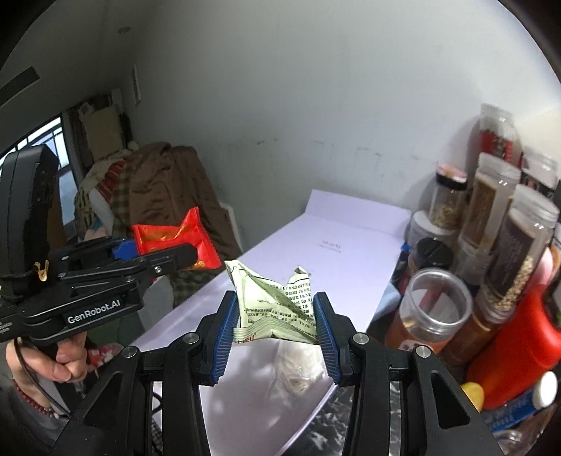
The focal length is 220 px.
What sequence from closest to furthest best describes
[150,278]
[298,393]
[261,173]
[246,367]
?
1. [150,278]
2. [298,393]
3. [246,367]
4. [261,173]

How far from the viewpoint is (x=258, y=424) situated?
177 millimetres

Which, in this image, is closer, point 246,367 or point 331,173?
point 246,367

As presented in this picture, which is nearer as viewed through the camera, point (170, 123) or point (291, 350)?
point (291, 350)

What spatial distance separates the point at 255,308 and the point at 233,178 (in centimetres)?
70.0

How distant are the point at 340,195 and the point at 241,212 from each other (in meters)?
0.482

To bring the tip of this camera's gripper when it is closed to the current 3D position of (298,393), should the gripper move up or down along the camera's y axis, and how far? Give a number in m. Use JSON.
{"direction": "down", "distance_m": 0.142}

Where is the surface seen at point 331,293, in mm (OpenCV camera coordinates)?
(68, 68, 262)

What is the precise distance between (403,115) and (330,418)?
45.1 centimetres

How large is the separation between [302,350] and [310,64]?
51.2 cm

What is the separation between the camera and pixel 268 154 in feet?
1.847

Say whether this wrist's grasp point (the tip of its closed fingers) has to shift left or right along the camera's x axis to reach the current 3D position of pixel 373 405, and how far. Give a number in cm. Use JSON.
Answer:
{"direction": "right", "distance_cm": 2.6}

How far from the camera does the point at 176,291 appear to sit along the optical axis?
27.88 inches

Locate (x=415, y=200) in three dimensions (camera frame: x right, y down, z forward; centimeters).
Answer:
(25.3, -7.2, 33.4)

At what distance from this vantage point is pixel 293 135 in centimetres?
47.1

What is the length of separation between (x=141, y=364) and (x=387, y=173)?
42.6cm

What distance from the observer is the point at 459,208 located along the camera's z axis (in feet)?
0.779

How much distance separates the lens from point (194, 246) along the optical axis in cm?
16.2

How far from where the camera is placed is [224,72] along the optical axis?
1.660 feet

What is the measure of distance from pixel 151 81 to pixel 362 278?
1551 millimetres

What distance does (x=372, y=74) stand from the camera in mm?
268

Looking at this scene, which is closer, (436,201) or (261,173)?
(436,201)

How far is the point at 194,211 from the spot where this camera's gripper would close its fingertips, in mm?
98

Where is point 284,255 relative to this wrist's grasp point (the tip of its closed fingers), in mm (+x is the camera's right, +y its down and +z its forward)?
(10, -11, 211)

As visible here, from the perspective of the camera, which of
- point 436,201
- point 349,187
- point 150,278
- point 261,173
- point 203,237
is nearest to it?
point 150,278

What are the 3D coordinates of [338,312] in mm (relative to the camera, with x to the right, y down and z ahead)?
(72, 85, 238)

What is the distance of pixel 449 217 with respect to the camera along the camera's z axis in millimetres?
255
